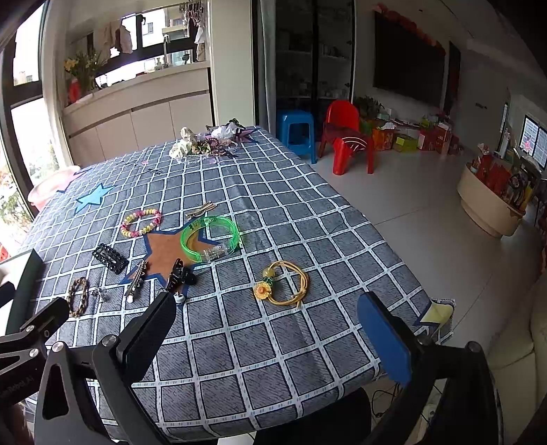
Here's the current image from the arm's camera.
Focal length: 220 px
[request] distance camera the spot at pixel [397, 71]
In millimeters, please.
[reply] 1929 millimeters
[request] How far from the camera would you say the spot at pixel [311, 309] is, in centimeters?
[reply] 20.2 centimeters
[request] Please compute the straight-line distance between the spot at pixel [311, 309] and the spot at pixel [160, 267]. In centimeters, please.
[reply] 18.6 centimeters
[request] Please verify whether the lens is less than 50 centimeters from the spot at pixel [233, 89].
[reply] nope
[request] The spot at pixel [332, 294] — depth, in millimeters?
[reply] 217 millimeters
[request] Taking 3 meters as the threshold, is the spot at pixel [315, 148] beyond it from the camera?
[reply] nope
